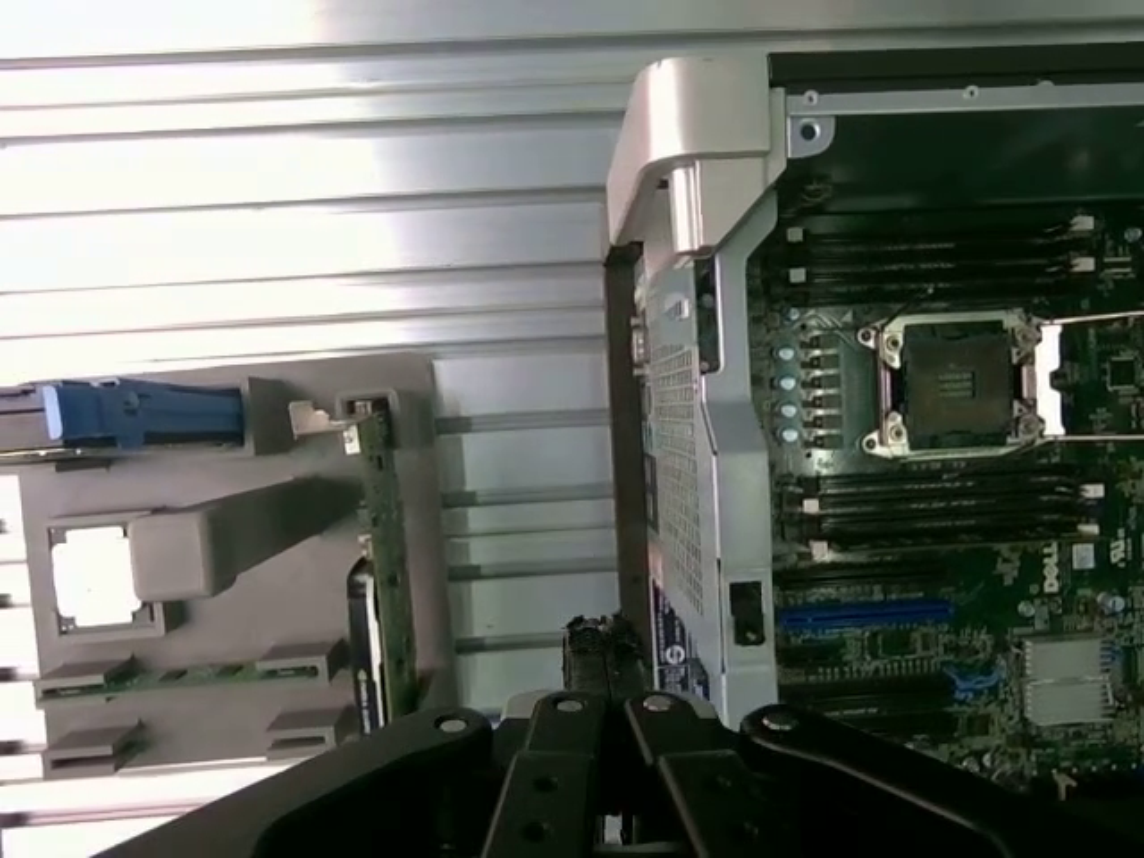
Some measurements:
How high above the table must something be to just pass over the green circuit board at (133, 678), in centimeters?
The top of the green circuit board at (133, 678) is 3.2 cm above the table.

